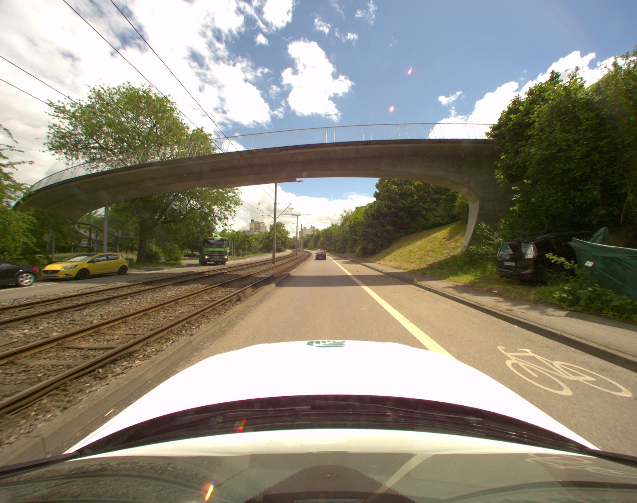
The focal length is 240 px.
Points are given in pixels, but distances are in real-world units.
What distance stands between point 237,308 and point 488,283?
907 cm

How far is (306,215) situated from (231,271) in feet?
139

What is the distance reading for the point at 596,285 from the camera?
4.99 meters

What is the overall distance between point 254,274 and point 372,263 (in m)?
14.2

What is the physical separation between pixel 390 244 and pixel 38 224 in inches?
1242

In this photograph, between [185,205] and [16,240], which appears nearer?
[16,240]

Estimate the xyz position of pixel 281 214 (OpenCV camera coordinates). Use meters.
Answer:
(-4.95, -4.18, 28.50)

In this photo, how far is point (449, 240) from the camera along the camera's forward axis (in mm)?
21728

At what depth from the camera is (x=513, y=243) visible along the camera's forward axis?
8431 mm

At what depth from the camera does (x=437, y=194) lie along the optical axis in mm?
29118

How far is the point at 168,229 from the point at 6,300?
60.1ft

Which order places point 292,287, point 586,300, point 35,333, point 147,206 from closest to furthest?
point 35,333
point 586,300
point 292,287
point 147,206

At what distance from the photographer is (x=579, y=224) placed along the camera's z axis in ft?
35.5

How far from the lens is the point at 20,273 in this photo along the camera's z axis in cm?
1038

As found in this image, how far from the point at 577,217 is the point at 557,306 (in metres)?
7.70

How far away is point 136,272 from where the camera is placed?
720 inches

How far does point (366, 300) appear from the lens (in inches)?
301

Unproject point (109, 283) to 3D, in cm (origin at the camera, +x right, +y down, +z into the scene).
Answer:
(-1060, 161, 1184)

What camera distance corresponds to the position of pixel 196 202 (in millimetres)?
28310

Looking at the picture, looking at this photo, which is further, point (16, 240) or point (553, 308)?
point (16, 240)

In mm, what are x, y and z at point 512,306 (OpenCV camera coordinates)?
(4698, 1387, 5922)

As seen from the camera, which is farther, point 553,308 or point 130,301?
point 130,301

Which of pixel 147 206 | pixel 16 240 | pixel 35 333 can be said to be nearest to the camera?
pixel 35 333
